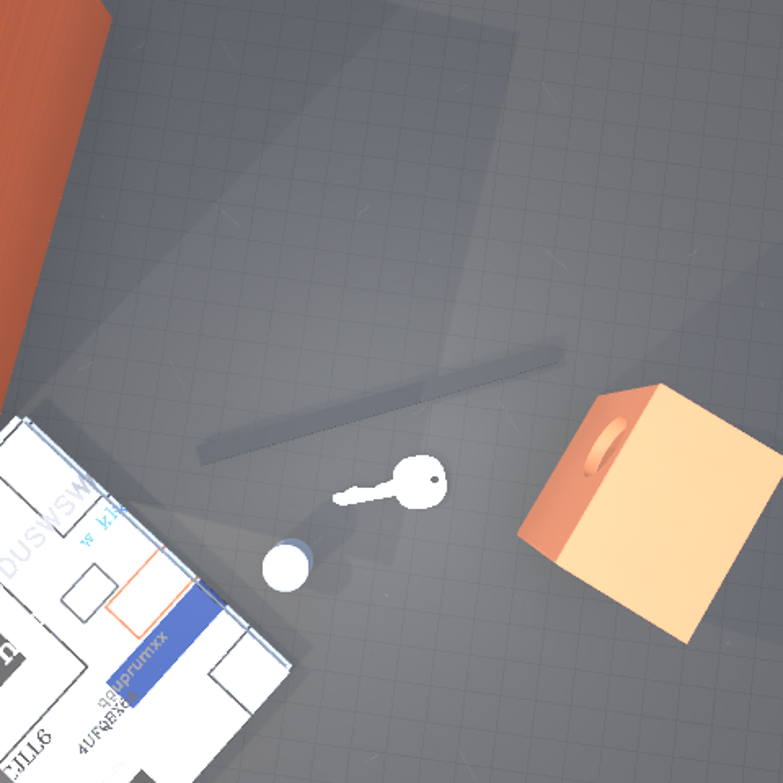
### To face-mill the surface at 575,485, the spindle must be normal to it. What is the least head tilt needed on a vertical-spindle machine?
90°

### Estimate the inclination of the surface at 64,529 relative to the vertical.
90°

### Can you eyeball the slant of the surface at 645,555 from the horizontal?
0°

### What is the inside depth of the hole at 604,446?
6 mm

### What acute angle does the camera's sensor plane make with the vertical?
86°

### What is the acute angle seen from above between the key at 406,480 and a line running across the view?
11°

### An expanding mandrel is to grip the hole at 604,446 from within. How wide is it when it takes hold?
28 mm

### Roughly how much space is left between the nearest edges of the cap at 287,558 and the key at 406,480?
24 mm

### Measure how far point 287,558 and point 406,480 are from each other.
65 mm

